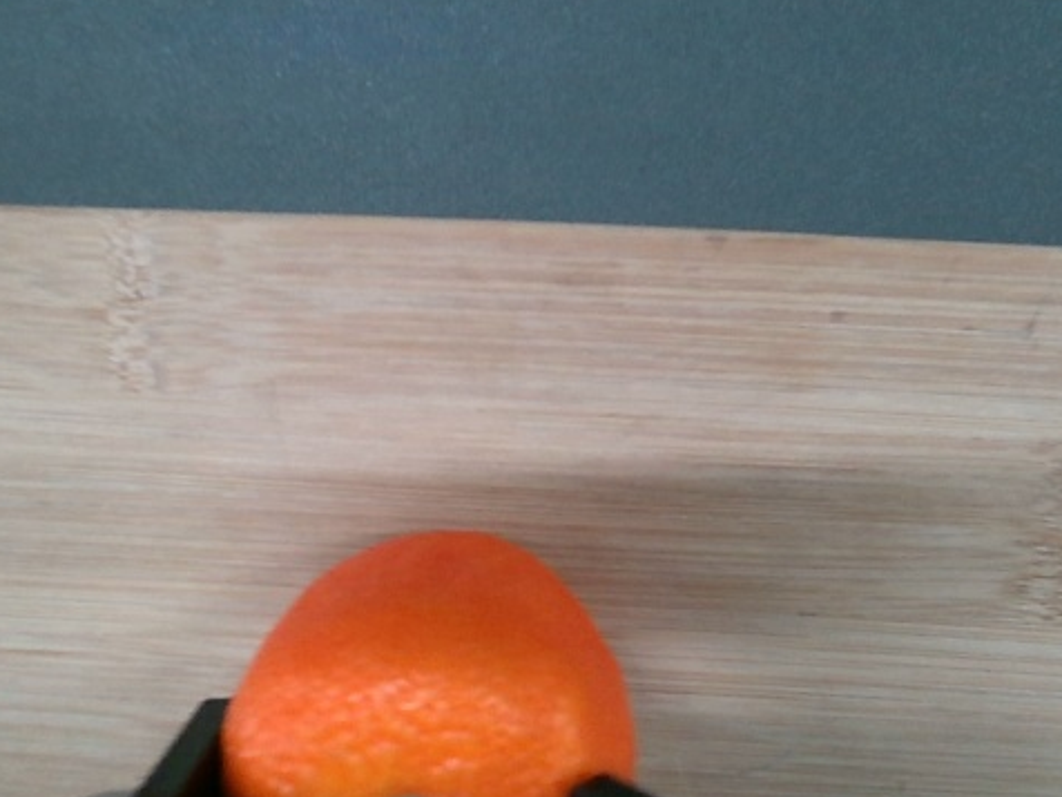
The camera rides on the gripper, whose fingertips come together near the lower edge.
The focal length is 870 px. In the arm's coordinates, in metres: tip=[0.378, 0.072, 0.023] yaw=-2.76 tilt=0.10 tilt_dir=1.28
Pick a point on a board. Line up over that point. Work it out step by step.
Board: at (431, 369)
Spot straight below the gripper: (425, 772)
Gap right in the picture ≈ 0.001 m
Gap up in the picture ≈ 0.076 m
Picture right, in the arm's axes = (cos(yaw), sin(yaw)) = (cos(-2.76), sin(-2.76)) = (-0.928, -0.372)
Picture up, in the arm's axes = (-sin(yaw), cos(yaw)) = (0.372, -0.928)
Move = gap right × picture right + gap up × picture up = 0.001 × (-0.928, -0.372) + 0.076 × (0.372, -0.928) = (0.027, -0.071) m
New position = tip + move = (0.378, 0.072) + (0.027, -0.071) = (0.405, 0.001) m
Distance to move = √(0.027² + (-0.071)²) = 0.076 m
Lined up before moving (within 0.02 m)? 0.076 ≥ 0.02, so no
